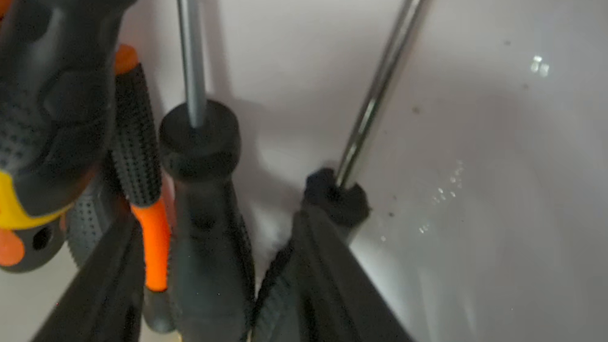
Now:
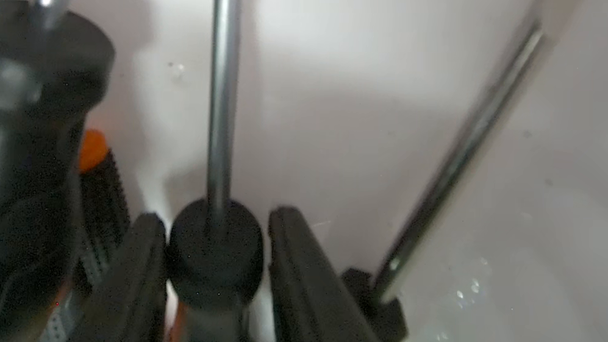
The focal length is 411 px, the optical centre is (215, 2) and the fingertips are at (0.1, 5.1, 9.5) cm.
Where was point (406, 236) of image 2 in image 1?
[360, 124]
